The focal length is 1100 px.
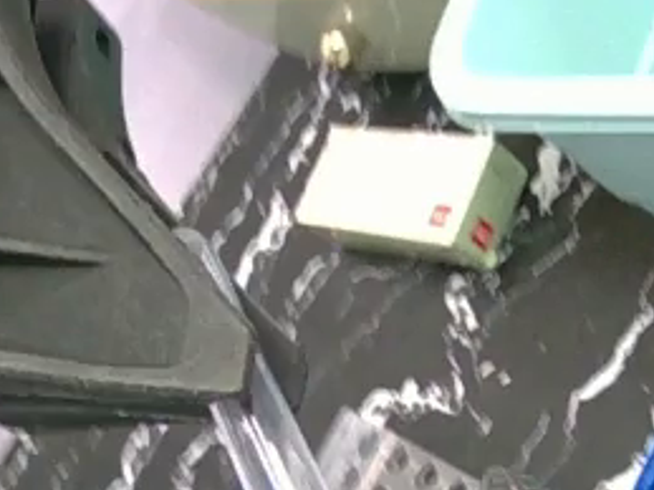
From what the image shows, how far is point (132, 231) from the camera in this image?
0.641ft

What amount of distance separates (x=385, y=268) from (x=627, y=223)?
137mm

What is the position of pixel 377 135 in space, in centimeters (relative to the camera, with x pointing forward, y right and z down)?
(58.1, 2.5, -5.6)

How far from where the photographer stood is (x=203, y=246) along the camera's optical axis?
197 millimetres

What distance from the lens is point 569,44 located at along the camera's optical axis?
17.26 inches

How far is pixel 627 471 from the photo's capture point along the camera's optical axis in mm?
444

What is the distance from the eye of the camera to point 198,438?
2.047 ft

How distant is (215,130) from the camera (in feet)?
2.457

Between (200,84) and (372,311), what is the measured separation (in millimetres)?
269

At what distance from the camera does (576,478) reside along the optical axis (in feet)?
1.502

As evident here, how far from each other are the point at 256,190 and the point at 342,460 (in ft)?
0.721

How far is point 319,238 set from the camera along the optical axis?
0.631 metres

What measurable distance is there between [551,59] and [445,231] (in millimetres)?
113

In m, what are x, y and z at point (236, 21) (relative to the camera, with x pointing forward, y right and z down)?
(0.633, -0.052, -0.124)

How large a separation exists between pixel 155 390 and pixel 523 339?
346 millimetres

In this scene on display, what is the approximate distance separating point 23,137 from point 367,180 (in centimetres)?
37.0

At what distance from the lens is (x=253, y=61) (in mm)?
766

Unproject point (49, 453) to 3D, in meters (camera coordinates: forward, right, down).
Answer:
(0.717, -0.187, 0.139)
